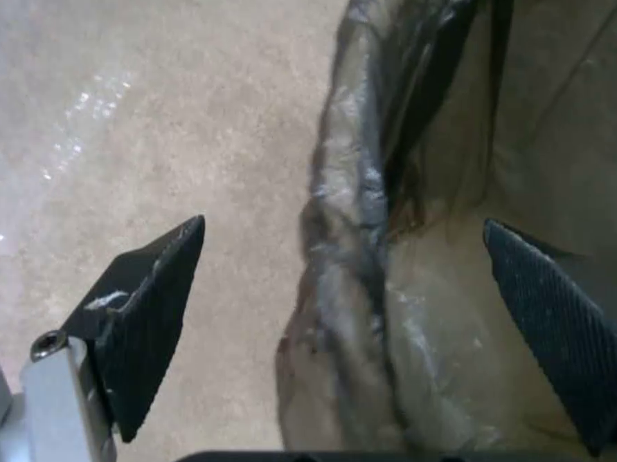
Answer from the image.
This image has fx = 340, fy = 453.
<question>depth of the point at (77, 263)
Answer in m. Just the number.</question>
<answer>0.314</answer>
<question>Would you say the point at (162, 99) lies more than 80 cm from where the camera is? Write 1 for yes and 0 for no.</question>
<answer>0</answer>
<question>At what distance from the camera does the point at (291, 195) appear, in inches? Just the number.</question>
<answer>14.8</answer>
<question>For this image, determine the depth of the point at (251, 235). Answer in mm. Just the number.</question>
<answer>353</answer>
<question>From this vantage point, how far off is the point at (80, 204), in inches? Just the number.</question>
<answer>13.1</answer>
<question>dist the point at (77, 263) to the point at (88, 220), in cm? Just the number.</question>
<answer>3.4</answer>
